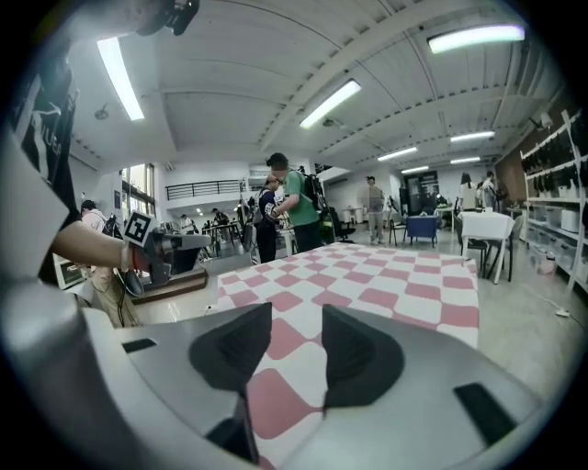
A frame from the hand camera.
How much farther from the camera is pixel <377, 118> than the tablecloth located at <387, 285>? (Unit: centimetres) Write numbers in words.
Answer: one hundred ninety-six centimetres
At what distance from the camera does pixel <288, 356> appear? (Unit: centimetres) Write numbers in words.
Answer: seventeen centimetres
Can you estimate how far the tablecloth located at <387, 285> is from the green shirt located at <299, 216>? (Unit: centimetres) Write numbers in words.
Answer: one hundred thirteen centimetres
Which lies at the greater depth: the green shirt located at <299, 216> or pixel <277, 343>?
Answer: the green shirt located at <299, 216>
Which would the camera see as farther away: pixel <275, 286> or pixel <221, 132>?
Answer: pixel <221, 132>
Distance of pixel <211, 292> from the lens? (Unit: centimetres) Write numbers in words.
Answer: two hundred one centimetres
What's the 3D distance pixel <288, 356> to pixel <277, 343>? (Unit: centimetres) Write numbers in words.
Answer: three centimetres
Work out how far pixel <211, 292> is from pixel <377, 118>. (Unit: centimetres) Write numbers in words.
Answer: four hundred eighty-two centimetres
